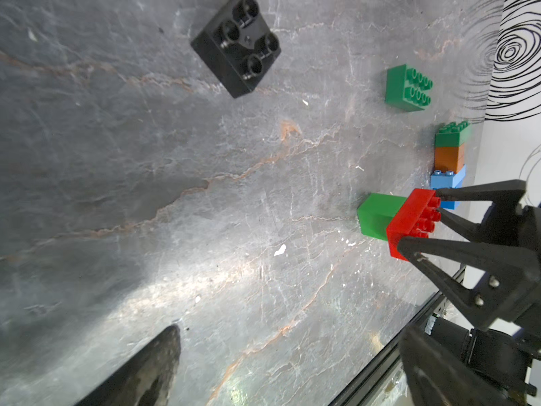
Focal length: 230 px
The green square brick at column 377, row 211 - right of the hand or not?
A) Yes B) No
A
How far forward is the blue brick at column 443, row 180, measured from the fingertips along where the gripper points?
A) 18.8 cm B) 13.1 cm C) 26.9 cm D) 9.2 cm
C
How big is the sideways gap from the hand to the blue brick at column 443, row 180, and which way?
A) left: 24.1 cm B) right: 24.1 cm
B
How far in the gripper's pointing direction does the green square brick at column 377, row 211 lie beyond the fingertips?
A) 13.4 cm B) 19.8 cm
A
